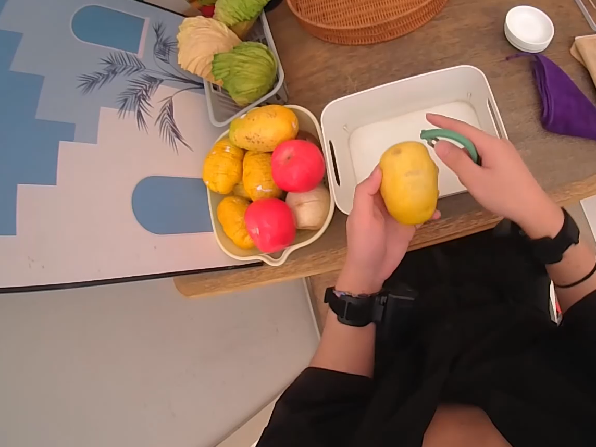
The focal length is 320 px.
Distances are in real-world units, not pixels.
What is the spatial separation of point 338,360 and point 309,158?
25.7 centimetres

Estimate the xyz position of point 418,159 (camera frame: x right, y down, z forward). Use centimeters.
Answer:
(11.9, -6.4, 30.1)

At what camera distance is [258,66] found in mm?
449

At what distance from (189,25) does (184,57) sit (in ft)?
0.208

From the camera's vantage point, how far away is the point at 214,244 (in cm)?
51.7

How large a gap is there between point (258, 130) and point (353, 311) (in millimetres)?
279

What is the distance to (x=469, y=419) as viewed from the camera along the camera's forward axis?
224 millimetres

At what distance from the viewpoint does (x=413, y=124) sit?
0.481 metres

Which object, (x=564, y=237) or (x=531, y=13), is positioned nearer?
(x=564, y=237)

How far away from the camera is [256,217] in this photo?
1.475ft

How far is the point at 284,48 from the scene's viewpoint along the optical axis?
1.981ft

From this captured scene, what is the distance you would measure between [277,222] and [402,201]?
0.626 feet

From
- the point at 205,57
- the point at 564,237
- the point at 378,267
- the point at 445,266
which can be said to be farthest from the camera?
the point at 445,266

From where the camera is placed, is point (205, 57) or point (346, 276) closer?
point (346, 276)

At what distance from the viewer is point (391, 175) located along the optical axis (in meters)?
0.307

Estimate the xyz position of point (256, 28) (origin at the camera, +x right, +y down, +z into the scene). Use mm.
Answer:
(-125, -435, 641)

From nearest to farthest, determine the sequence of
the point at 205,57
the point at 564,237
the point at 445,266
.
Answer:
the point at 564,237 < the point at 205,57 < the point at 445,266

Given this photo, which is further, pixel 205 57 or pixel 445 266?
pixel 445 266

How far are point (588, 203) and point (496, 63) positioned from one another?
0.964 metres

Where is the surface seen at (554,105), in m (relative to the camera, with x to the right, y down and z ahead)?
(0.386, -0.185, 0.354)

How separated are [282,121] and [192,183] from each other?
193 mm

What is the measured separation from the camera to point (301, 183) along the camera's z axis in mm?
435

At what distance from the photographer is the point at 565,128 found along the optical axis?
1.164 ft
